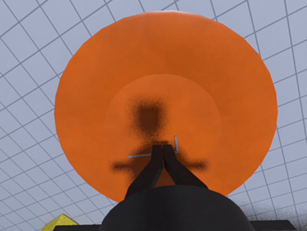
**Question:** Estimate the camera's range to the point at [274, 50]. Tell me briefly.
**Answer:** Its depth is about 14.8 cm.

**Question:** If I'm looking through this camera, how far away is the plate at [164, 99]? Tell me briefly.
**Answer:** I'd say 16.8 cm.

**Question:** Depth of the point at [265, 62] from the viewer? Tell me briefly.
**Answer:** About 15.3 cm.

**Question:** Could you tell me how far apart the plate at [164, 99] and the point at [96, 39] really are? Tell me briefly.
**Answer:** Roughly 9.1 cm.

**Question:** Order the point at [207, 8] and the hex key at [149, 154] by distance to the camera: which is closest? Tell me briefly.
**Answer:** The point at [207, 8], it seems.

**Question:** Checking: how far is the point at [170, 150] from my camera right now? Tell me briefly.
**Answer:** 14.6 cm.

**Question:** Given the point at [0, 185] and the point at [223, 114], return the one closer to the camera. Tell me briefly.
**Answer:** The point at [223, 114] is nearer the lens.

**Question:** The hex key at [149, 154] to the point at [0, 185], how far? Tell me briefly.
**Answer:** Estimated: 25.9 cm.

